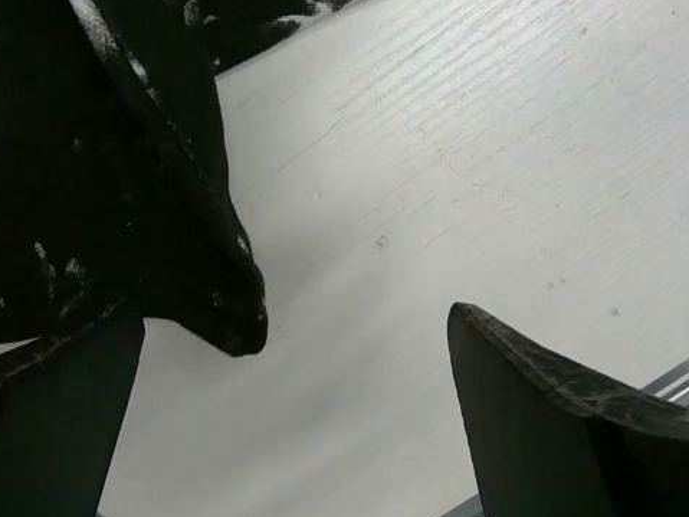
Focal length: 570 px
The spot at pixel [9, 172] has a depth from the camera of 15.8 cm.
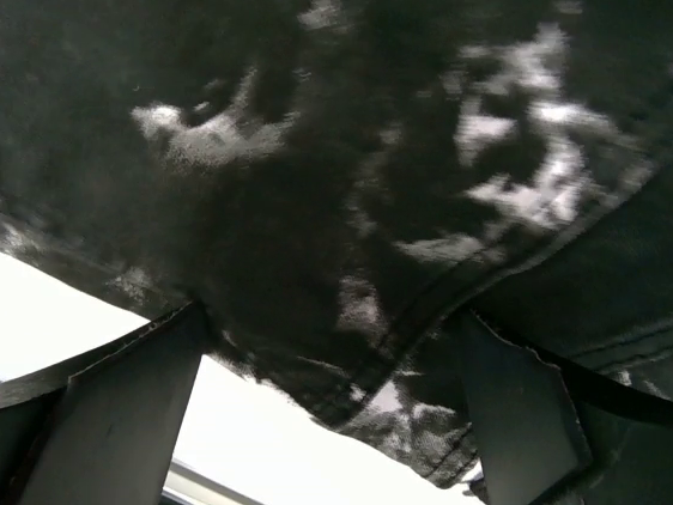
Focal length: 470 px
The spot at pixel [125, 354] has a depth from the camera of 10.2 cm.
